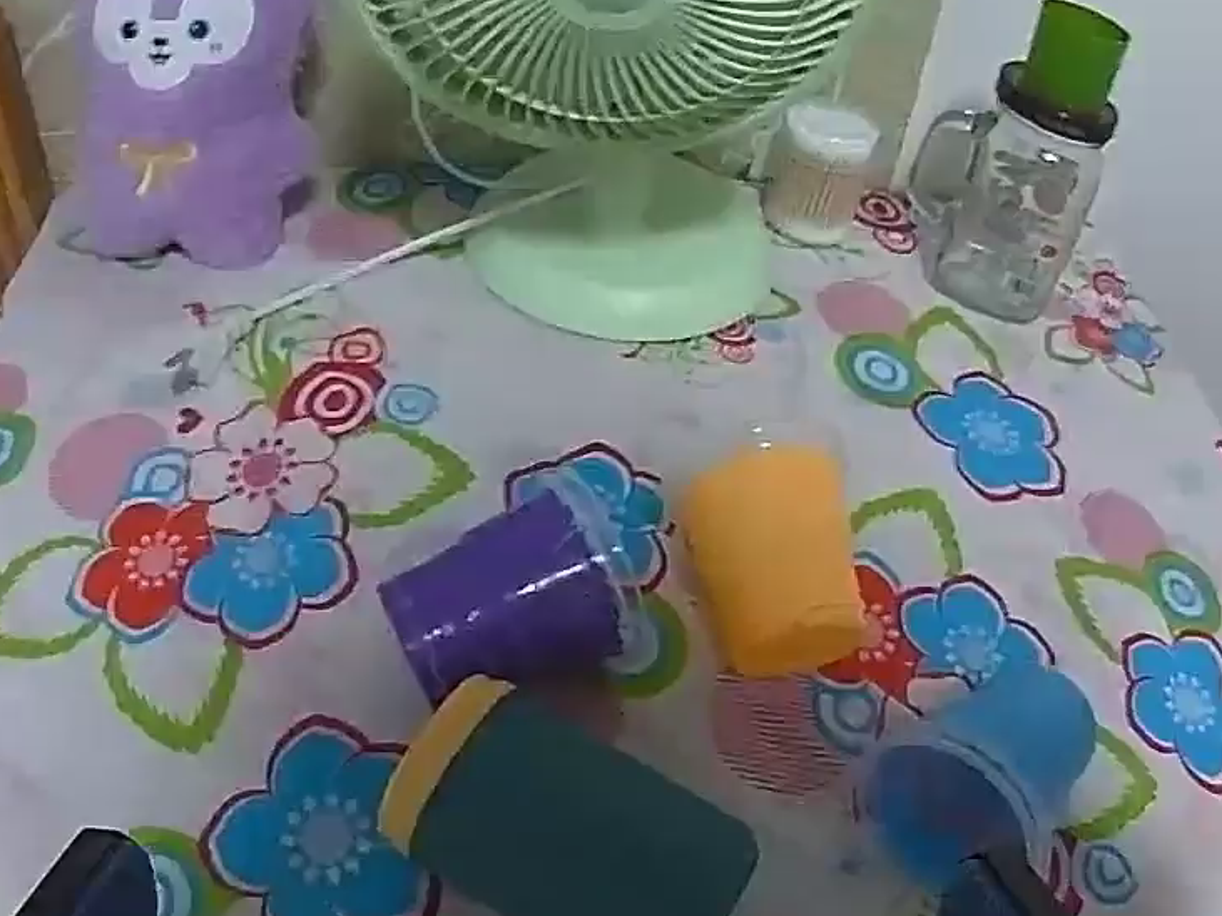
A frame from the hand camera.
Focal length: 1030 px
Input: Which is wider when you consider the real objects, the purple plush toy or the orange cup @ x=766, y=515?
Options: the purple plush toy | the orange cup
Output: the purple plush toy
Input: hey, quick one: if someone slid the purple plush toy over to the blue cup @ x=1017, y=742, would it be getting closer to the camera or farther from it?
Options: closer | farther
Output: closer
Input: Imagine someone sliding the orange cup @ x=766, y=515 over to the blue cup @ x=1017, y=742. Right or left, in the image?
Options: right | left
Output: right
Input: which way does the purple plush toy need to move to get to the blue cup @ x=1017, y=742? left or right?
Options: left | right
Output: right
